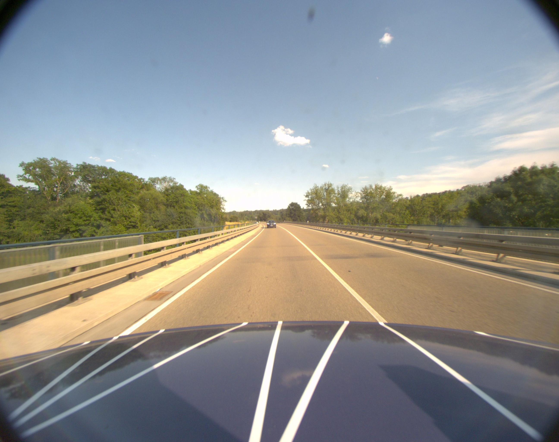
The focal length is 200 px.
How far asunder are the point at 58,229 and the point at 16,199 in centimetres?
3712

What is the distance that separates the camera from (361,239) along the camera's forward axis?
567 inches

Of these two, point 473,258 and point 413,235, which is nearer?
point 473,258

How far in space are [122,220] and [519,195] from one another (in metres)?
67.1

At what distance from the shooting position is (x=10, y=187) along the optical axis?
62241mm

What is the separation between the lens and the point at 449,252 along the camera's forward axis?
8405 mm

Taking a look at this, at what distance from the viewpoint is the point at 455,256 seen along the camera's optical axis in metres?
7.73

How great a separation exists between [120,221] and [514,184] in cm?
6867

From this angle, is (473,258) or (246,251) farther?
(246,251)

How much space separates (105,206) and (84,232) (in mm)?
7085

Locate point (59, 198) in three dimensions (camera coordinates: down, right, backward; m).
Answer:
(-8.68, -78.07, -69.36)

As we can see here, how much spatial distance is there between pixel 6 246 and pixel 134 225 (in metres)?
20.5

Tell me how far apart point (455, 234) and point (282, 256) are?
7464mm

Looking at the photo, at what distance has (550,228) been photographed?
60.3 ft

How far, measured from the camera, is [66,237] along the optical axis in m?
42.0

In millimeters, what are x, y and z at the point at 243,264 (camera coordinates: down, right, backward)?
(1607, -1447, -7579)

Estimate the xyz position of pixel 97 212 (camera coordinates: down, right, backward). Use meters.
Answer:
(-2.59, -44.27, -47.50)

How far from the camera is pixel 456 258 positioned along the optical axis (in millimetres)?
7147

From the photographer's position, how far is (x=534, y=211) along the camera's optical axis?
20039 millimetres

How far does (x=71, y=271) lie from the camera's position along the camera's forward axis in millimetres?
3406

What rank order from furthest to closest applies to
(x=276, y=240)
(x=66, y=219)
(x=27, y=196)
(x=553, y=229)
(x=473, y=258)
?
(x=27, y=196)
(x=66, y=219)
(x=553, y=229)
(x=276, y=240)
(x=473, y=258)

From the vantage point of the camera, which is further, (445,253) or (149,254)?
(445,253)

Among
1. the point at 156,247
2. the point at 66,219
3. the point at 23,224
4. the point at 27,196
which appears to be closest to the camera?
the point at 156,247
